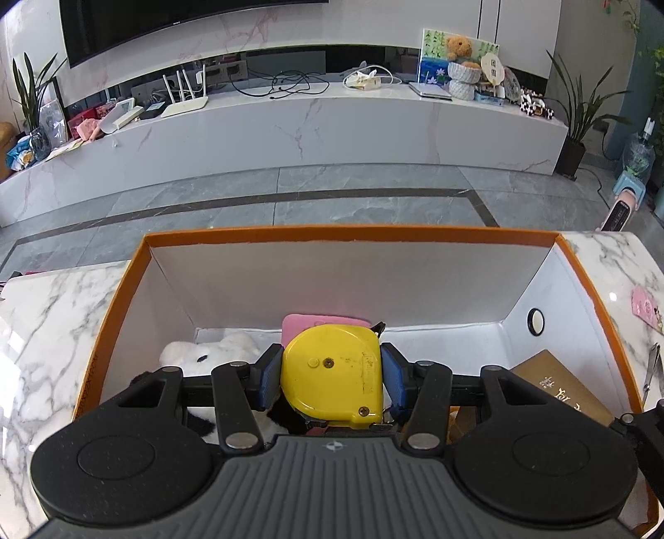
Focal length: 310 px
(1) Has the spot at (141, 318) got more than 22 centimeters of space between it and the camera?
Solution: No.
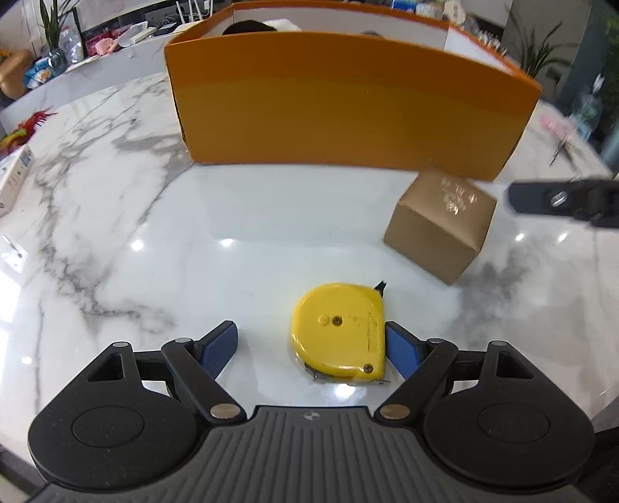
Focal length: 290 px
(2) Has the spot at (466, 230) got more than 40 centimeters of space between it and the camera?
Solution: No.
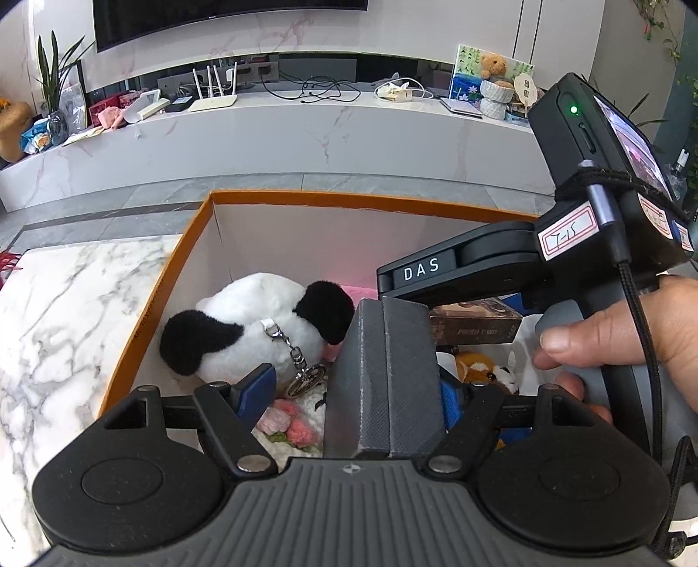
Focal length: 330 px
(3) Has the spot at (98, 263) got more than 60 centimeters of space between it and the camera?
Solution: No.
